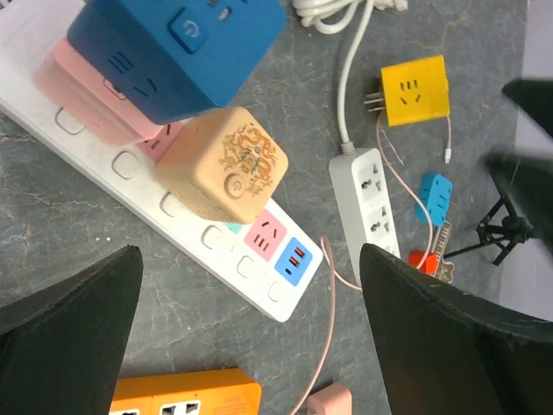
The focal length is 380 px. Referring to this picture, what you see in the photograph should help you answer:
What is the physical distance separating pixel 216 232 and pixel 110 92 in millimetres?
137

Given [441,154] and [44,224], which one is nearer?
[44,224]

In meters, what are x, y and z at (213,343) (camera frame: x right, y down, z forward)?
(-0.056, 0.119, 0.330)

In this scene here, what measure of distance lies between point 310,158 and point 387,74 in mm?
114

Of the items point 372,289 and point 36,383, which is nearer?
point 36,383

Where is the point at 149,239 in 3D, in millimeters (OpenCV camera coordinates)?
(-98, 25, 285)

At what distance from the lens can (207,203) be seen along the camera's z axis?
235 millimetres

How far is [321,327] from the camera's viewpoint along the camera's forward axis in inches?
16.41

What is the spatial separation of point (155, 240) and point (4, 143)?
0.389 feet

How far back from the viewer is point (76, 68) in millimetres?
165

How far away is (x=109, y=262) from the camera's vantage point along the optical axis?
0.387ft

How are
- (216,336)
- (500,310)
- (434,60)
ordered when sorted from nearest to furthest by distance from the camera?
1. (500,310)
2. (216,336)
3. (434,60)

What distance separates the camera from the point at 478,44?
1.913 ft

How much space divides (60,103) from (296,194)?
22.6 cm

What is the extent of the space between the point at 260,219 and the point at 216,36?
0.606ft

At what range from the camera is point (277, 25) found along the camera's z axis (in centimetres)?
16.5

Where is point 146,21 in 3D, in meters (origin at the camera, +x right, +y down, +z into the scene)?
(-0.045, -0.064, 0.127)

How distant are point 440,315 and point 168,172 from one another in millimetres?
185

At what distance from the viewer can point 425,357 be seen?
9.6 cm

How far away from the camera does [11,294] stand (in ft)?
0.757

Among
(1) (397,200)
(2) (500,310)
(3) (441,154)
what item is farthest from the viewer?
(3) (441,154)

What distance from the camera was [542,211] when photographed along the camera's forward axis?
0.218 metres

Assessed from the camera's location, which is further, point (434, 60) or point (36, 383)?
point (434, 60)
